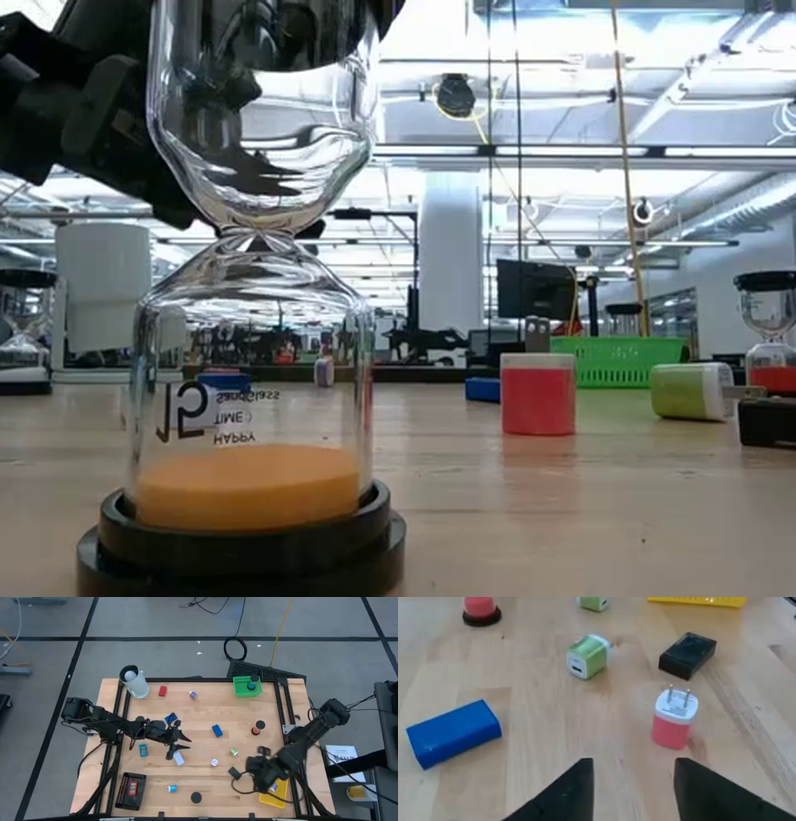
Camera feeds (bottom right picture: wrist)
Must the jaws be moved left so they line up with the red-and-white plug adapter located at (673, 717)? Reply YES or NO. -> NO.
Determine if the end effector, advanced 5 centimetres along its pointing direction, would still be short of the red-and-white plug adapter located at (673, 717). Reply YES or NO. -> YES.
